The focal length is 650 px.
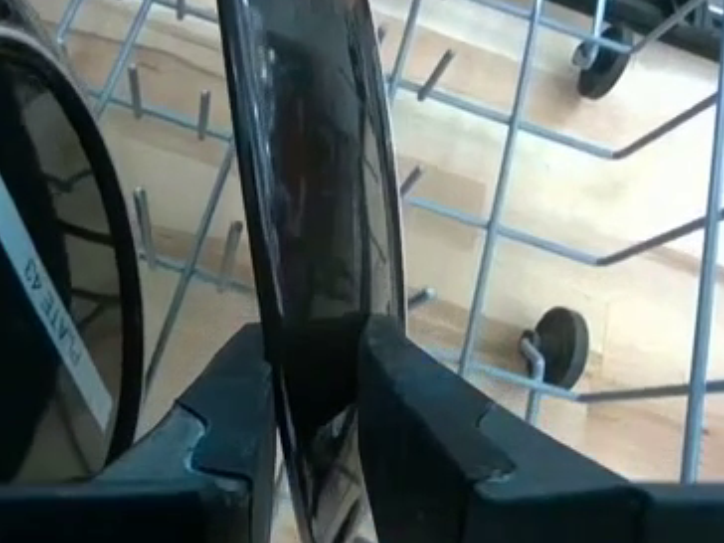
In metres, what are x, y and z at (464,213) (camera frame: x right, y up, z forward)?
(0.054, 0.032, 0.362)

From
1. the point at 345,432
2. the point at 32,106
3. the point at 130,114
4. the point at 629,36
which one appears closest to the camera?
the point at 345,432

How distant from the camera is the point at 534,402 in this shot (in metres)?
0.346

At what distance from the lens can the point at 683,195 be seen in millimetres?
407

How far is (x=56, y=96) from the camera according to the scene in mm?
180

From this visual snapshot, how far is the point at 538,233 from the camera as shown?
37.6 cm

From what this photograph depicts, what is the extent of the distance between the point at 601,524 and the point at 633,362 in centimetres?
35.6

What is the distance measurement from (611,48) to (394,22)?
11.9cm

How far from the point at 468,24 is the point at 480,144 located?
0.077 meters

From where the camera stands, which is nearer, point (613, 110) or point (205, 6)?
point (205, 6)

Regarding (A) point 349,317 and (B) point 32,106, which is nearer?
(A) point 349,317

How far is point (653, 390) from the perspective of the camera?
1.189 feet

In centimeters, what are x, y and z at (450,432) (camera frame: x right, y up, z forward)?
(0.9, -1.7, 7.0)

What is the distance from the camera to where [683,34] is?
42.3 centimetres

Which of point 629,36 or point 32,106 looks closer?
point 32,106

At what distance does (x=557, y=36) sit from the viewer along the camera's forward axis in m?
0.410

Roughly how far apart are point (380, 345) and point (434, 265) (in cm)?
26.1

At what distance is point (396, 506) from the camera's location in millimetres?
83

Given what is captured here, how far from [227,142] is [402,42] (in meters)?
0.115

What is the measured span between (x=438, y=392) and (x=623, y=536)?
0.131ft

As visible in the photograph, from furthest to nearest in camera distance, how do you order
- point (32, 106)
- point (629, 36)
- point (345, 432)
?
point (629, 36), point (32, 106), point (345, 432)

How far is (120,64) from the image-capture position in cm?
32.6

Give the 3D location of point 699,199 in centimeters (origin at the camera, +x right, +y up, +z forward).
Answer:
(19.8, 4.3, 41.0)
